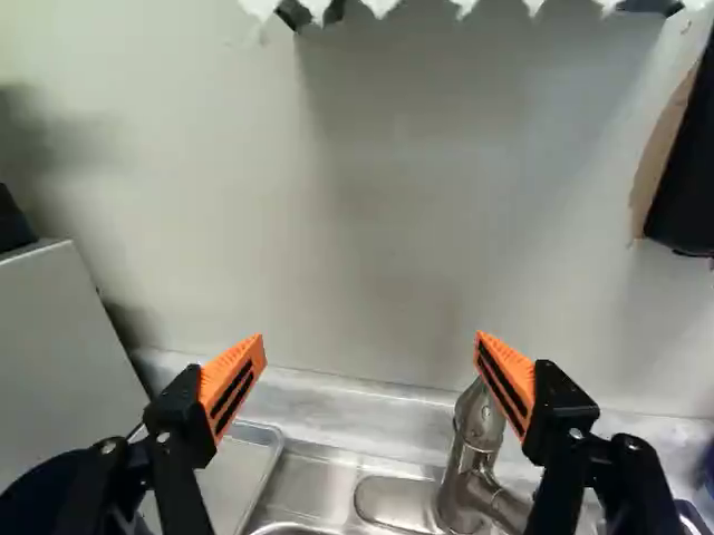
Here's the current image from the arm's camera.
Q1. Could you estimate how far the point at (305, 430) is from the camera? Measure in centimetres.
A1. Around 43 cm

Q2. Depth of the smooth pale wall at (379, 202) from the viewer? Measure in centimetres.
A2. Around 29 cm

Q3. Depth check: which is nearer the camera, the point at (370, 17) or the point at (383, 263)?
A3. The point at (370, 17)

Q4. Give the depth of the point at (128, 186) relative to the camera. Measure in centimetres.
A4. Around 34 cm

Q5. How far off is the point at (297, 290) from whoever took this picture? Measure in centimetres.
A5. Around 36 cm

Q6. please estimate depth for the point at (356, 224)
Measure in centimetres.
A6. Around 31 cm

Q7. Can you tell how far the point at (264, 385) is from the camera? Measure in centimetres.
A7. Around 42 cm

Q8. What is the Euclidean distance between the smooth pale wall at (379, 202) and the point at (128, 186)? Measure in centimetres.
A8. Around 33 cm

